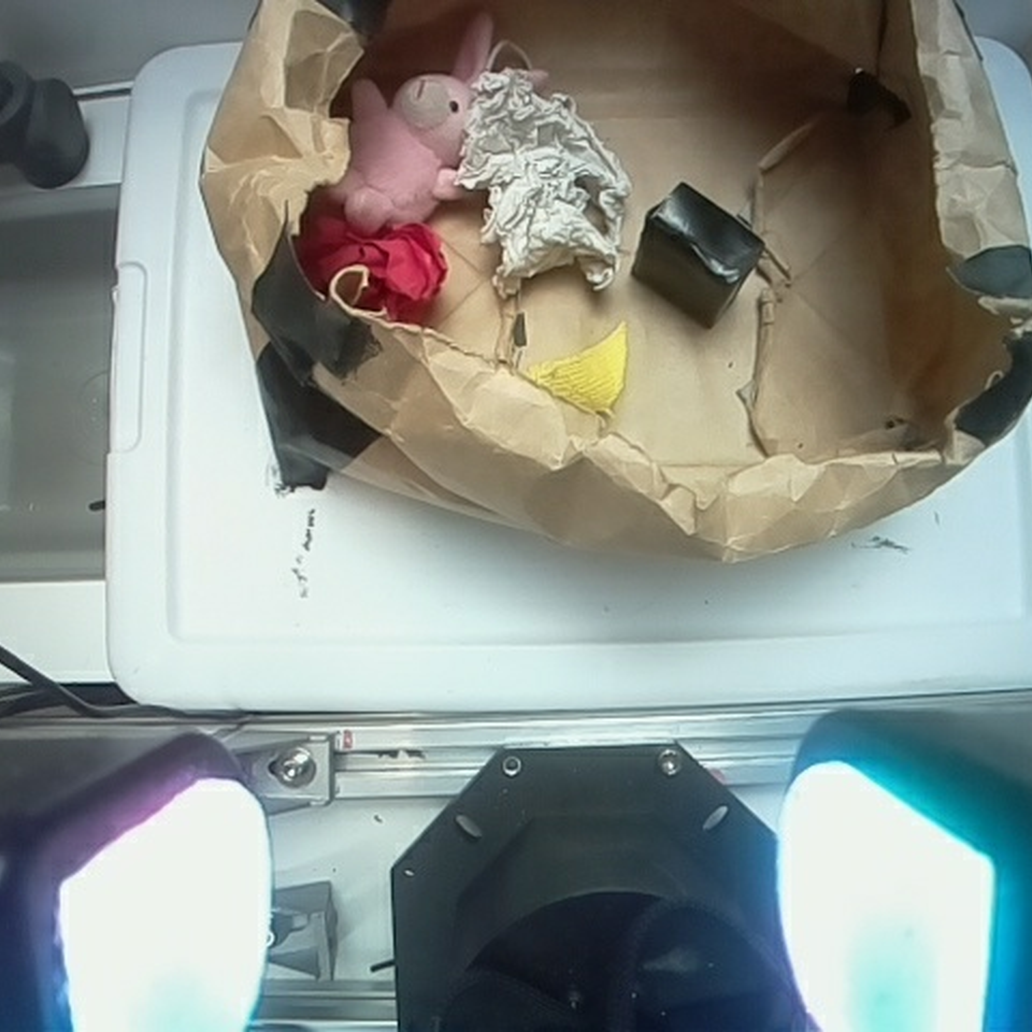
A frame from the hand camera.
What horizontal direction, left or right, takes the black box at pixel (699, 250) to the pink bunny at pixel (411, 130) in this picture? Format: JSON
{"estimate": "left"}
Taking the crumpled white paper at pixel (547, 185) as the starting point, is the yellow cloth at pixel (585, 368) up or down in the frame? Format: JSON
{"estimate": "down"}
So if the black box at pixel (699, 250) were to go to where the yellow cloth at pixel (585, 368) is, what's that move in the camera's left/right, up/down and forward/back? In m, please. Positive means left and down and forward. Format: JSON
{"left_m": 0.040, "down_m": 0.040, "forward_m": 0.017}
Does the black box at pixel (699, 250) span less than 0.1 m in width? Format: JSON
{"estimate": true}
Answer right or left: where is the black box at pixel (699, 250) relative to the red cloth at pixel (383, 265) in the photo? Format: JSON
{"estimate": "right"}
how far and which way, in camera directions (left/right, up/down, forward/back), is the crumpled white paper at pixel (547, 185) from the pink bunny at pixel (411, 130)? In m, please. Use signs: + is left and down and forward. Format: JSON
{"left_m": -0.052, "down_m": 0.026, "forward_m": -0.006}
